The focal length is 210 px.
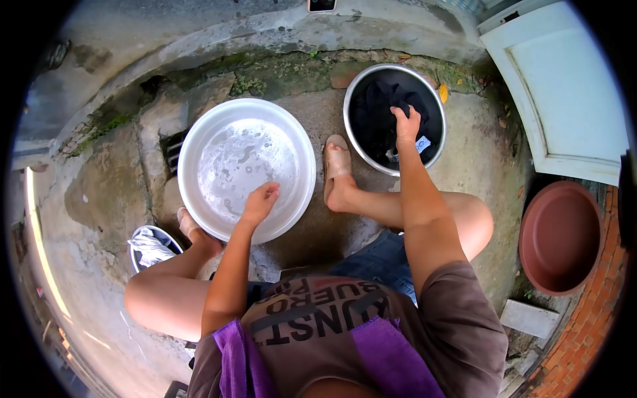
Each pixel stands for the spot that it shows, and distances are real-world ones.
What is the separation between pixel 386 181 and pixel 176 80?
2.989ft

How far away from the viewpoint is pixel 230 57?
0.538m

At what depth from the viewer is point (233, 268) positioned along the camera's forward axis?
36.1 cm

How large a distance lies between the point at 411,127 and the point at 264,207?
396 millimetres

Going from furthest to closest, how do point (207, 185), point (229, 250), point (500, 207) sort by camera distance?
point (500, 207) → point (207, 185) → point (229, 250)

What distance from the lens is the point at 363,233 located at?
2.489 ft

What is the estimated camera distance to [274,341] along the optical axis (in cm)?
20.1

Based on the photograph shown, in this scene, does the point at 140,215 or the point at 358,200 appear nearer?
the point at 358,200

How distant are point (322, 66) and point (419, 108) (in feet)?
1.216

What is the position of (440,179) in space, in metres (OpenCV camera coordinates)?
(0.482, -0.089, 0.746)

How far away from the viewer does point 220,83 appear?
1.940 ft

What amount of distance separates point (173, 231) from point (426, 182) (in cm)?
93.5

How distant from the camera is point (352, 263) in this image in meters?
0.467

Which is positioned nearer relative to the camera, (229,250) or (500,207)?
(229,250)

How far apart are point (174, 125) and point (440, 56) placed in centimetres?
118.1

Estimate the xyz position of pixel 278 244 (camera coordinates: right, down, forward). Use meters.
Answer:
(-0.165, 0.161, 0.729)

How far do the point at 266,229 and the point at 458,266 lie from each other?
0.518m

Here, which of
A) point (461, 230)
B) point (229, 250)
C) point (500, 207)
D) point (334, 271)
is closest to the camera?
point (461, 230)

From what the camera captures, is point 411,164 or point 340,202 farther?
point 340,202

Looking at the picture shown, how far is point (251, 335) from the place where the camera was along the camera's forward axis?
0.207 m

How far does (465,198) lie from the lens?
0.340 m

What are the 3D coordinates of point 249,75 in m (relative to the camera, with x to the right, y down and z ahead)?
(-0.269, -0.457, 0.608)

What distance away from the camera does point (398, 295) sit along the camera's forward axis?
257 mm
